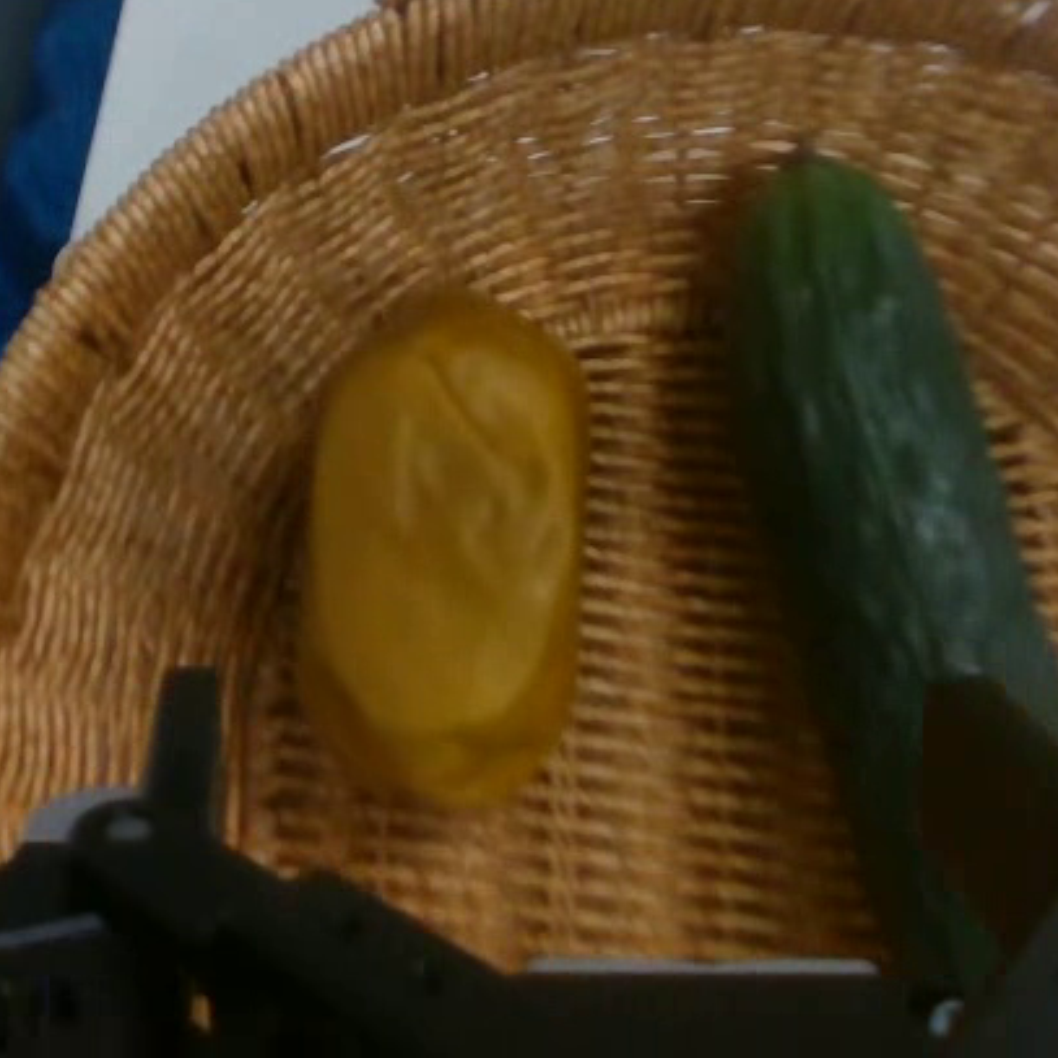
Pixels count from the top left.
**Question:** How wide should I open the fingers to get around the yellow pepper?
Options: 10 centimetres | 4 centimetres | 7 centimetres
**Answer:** 4 centimetres

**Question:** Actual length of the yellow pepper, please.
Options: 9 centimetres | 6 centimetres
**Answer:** 9 centimetres

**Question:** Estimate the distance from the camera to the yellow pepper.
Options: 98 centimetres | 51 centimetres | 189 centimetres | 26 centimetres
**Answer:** 26 centimetres

